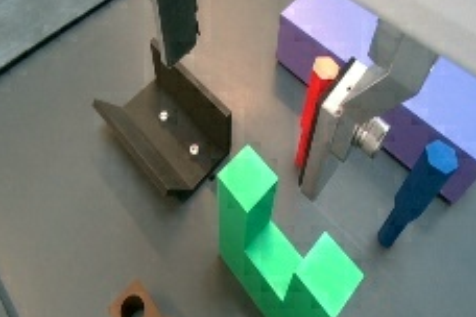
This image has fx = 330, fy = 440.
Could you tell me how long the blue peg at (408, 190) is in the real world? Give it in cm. 9.9 centimeters.
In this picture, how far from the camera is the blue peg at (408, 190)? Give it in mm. 256 millimeters.
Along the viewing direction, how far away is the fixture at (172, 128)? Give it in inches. 14.4 inches.
